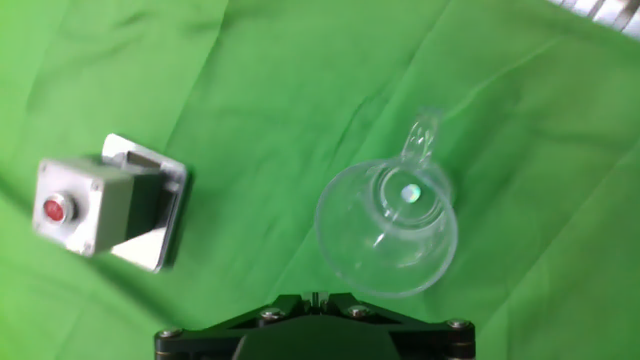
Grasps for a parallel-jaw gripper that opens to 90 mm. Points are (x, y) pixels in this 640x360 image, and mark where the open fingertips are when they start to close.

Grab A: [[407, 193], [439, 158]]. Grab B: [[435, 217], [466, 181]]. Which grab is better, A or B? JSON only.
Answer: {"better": "A", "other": "misses"}

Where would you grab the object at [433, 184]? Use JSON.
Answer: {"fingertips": [[414, 191], [437, 163]]}

